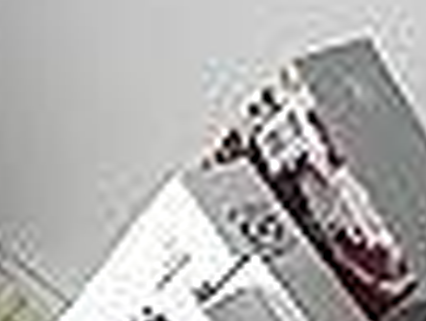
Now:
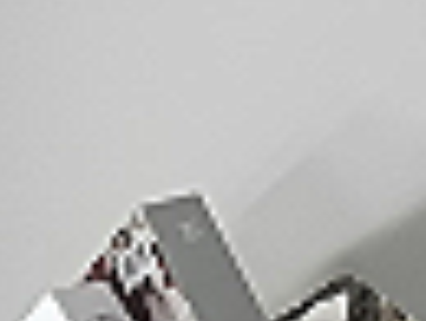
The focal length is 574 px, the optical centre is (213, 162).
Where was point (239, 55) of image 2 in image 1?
out of view
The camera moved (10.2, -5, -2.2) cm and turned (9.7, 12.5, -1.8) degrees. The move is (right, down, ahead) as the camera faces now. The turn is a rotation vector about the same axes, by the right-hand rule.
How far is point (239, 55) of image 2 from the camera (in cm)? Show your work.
Match in image 1: out of view, so can't triangulate
Depth by eye: about 44.5 cm
